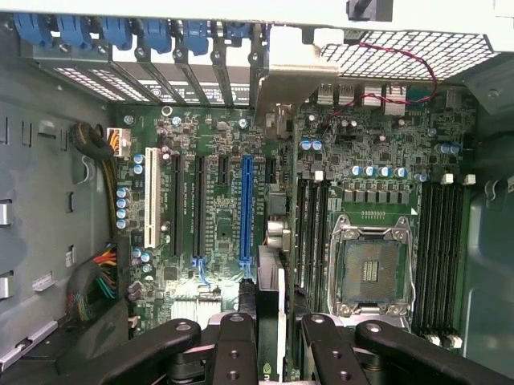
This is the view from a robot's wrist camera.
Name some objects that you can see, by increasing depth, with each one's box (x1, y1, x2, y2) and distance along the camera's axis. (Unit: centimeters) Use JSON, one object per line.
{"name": "black cable bundle", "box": [70, 123, 117, 238], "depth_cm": 21.6}
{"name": "black cable bundle", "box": [67, 259, 101, 322], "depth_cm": 22.2}
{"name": "green motherboard", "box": [116, 95, 475, 333], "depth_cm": 28.5}

